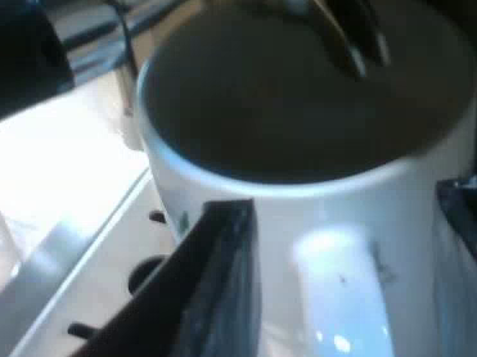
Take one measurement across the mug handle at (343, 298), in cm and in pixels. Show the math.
Real size ≈ 1.5 cm
Edge pixels: (304, 305), (380, 292)
Apparent size = √((380 − 304)² + (305 − 292)²) = 77 px
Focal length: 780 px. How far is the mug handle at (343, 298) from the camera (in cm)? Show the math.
Distance from the camera = focal length × real size / apparent size = 780 × 1.5 / 77 = 15.2 cm
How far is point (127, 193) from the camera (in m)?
0.29
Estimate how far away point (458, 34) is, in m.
0.20
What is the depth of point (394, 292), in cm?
18.2
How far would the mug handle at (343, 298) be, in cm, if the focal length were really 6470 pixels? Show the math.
Distance from the camera = focal length × real size / apparent size = 6470 × 1.5 / 77 = 126.0 cm
